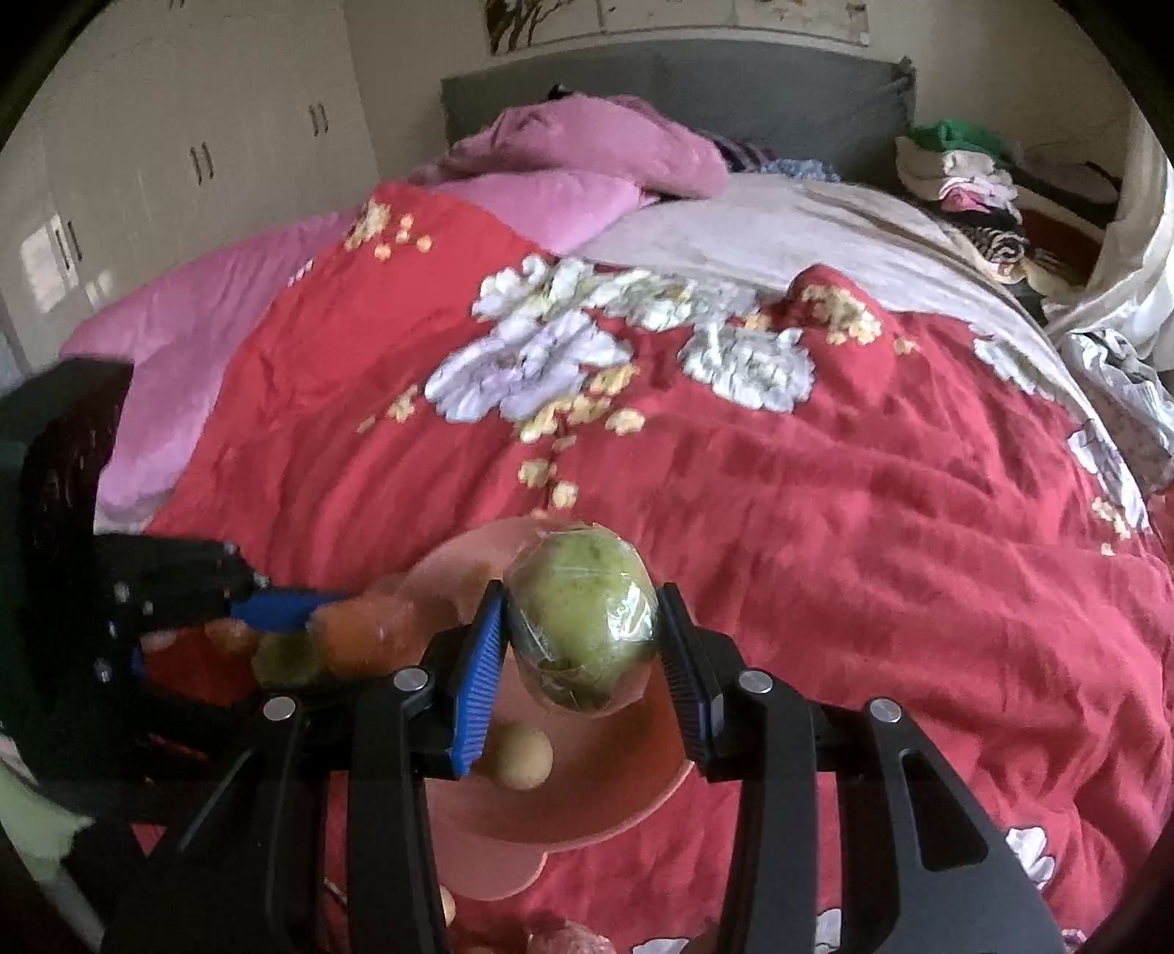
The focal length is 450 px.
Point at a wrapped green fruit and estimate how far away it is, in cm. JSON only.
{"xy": [584, 632], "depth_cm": 9.6}
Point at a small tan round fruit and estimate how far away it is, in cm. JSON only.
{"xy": [522, 756], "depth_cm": 13.7}
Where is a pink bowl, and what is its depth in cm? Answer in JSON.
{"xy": [588, 808], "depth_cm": 12.4}
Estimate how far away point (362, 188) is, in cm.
204.5
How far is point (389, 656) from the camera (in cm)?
13.3
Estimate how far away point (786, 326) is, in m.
0.346
